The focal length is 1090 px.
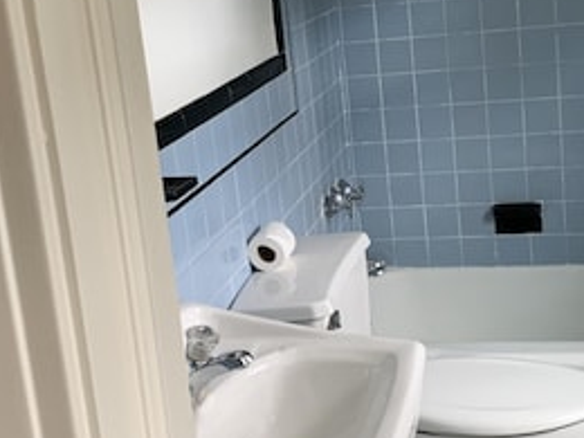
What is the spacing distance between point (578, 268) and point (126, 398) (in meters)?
3.04

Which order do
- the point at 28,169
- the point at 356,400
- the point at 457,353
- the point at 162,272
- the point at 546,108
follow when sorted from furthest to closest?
the point at 546,108
the point at 457,353
the point at 356,400
the point at 162,272
the point at 28,169

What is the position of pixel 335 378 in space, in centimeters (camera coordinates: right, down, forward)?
(8, 27, 187)

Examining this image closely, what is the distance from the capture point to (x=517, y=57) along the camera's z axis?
337 centimetres

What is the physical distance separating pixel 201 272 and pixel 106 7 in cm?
159

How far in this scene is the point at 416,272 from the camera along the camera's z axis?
358 cm

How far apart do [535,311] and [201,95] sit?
1.71 meters

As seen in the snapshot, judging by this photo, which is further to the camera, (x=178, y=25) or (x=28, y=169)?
(x=178, y=25)

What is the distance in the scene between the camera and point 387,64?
3480 millimetres

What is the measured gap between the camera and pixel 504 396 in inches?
96.0

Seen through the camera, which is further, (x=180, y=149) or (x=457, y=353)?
(x=457, y=353)

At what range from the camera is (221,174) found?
2345 mm

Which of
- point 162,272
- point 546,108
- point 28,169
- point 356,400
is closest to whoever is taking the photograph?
point 28,169

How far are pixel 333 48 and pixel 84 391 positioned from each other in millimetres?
2861

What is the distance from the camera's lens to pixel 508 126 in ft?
11.3

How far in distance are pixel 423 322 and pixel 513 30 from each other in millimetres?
988

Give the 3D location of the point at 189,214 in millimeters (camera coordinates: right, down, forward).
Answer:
(-199, -10, 2143)

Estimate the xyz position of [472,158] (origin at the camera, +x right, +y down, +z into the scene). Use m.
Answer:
(0.59, -0.20, 3.51)

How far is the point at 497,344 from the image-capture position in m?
2.92

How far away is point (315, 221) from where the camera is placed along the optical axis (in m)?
3.14

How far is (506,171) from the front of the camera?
3491 mm

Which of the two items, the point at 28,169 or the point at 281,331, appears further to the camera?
the point at 281,331

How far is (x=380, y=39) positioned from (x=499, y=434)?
1.55 meters
